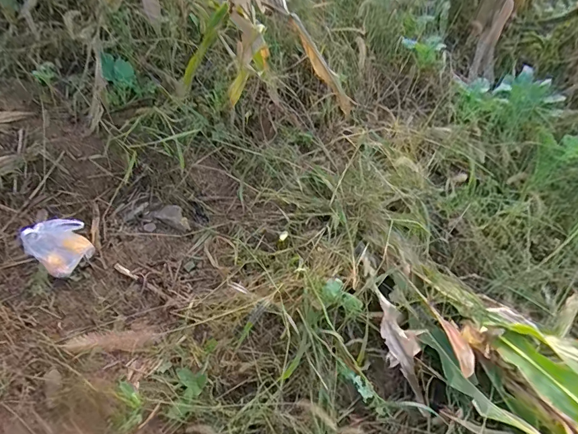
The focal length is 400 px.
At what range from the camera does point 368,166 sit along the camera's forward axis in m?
1.683

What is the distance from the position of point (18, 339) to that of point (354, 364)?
1010mm

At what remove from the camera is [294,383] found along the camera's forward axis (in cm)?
127.2

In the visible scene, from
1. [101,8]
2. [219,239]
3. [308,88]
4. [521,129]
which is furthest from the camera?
[308,88]

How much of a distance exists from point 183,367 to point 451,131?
58.73 inches

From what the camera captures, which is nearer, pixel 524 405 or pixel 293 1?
pixel 524 405

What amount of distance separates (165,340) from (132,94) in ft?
3.624

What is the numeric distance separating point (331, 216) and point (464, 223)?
1.806 ft

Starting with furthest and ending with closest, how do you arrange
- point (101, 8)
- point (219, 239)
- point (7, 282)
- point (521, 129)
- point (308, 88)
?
point (308, 88) → point (521, 129) → point (101, 8) → point (219, 239) → point (7, 282)

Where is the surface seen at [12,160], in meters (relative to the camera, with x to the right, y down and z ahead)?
(-0.960, -0.195, 1.322)

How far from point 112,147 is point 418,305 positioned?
1.283 metres

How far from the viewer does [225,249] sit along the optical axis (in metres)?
1.496

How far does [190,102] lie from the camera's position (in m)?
1.801

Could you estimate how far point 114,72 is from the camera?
1.726 metres

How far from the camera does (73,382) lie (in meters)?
1.059

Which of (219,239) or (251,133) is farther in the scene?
(251,133)

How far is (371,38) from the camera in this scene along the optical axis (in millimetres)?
2414

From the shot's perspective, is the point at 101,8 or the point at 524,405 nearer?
the point at 524,405

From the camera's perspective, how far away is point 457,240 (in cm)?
167.8

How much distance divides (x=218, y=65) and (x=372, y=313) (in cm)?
141.9

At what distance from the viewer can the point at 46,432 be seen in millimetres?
971

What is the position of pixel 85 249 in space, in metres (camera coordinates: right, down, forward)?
(-0.658, 0.106, 1.252)

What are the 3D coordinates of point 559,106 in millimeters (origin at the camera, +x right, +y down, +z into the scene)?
(1258, -518, 1999)
